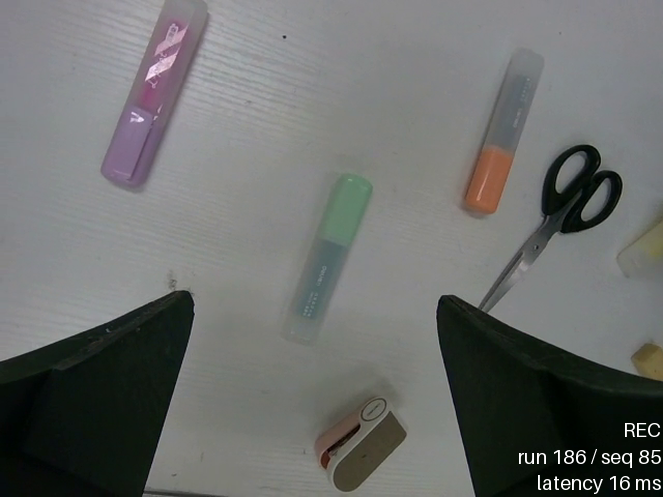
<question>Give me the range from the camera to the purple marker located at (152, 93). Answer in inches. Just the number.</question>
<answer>9.1</answer>
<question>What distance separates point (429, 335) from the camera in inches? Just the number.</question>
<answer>11.9</answer>
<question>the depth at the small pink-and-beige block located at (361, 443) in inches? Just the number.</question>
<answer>10.4</answer>
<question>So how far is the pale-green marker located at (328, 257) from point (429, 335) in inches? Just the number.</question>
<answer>4.1</answer>
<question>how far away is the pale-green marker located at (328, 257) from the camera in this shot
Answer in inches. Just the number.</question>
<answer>10.4</answer>
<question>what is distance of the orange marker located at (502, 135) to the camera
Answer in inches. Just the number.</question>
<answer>11.1</answer>
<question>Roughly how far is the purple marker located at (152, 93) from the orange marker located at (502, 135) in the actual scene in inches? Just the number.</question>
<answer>9.0</answer>
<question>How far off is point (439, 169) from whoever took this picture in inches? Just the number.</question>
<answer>11.3</answer>
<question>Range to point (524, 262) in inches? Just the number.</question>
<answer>12.2</answer>
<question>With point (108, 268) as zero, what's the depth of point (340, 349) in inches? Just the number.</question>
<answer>1.6</answer>
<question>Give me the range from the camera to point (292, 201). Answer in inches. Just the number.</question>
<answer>10.6</answer>
